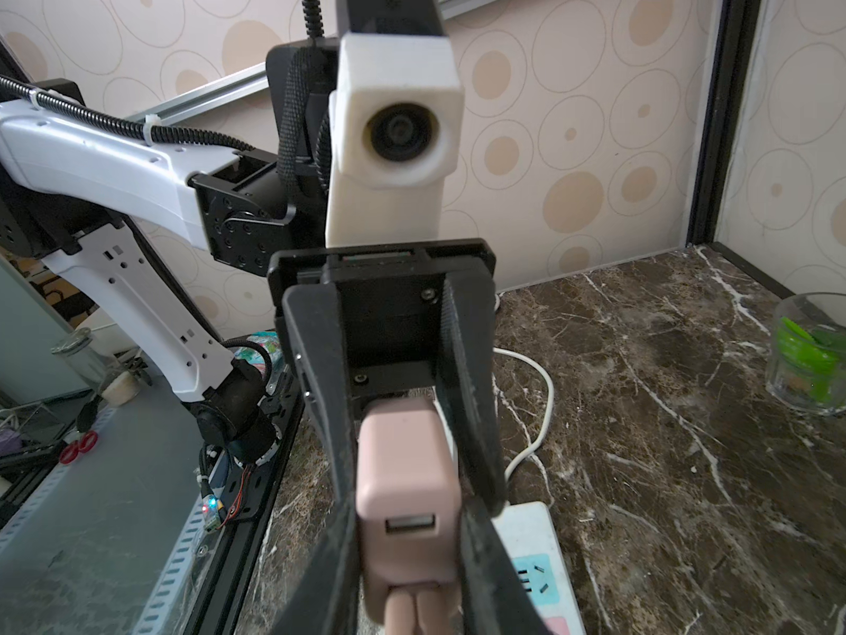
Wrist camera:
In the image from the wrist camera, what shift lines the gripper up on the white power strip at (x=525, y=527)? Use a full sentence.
The gripper is lined up with the white power strip at (x=525, y=527) once it moves 10.6cm to the right and 22.3cm down.

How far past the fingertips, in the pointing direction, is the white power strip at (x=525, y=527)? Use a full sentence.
The axial distance from the jaws to the white power strip at (x=525, y=527) is 15.1cm.

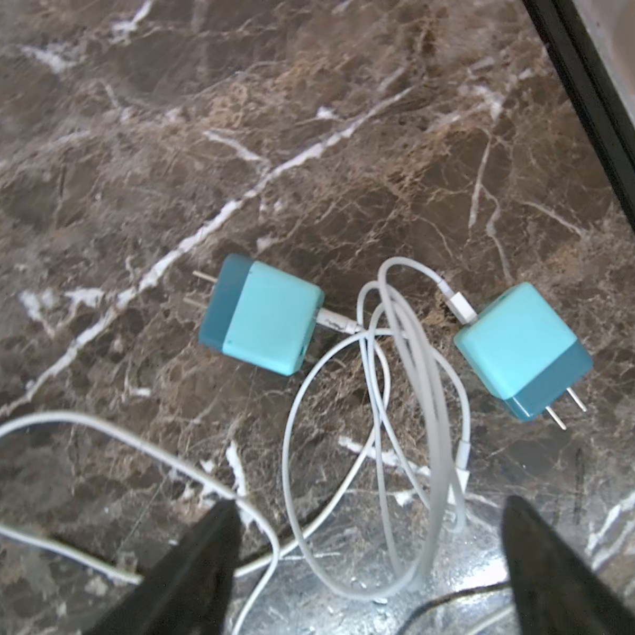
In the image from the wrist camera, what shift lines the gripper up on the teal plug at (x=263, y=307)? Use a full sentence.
The gripper is lined up with the teal plug at (x=263, y=307) once it moves 4.8cm to the left and 2.0cm up.

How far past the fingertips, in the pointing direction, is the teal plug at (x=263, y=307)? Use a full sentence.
The axial distance from the jaws to the teal plug at (x=263, y=307) is 8.0cm.

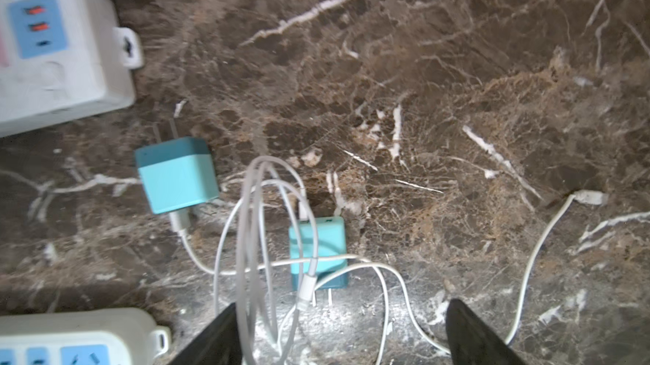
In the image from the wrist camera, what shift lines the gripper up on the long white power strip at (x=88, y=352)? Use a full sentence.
The gripper is lined up with the long white power strip at (x=88, y=352) once it moves 18.2cm to the left and 9.4cm down.

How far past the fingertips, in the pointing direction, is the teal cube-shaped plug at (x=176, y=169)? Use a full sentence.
The axial distance from the jaws to the teal cube-shaped plug at (x=176, y=169) is 9.3cm.

